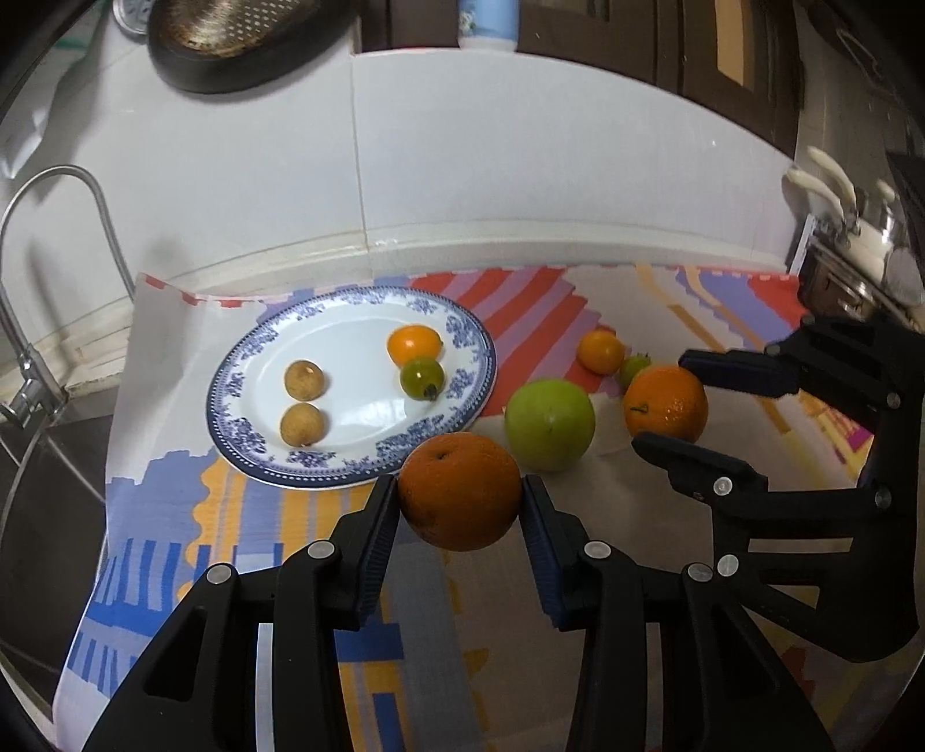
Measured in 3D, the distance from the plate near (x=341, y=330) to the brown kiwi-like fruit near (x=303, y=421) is 12.1 centimetres.
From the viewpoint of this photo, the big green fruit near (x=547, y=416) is 17.2 centimetres away.
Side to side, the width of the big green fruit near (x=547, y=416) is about 4.8 centimetres.
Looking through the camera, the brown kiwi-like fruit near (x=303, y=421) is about 19.4 centimetres away.
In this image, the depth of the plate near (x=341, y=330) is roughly 29.2 centimetres.
